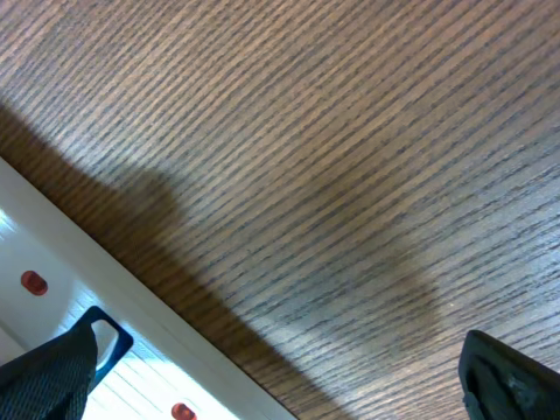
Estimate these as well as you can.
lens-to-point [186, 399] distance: 104 mm
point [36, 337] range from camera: 102 mm
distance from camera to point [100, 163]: 113 mm
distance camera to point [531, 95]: 90 mm
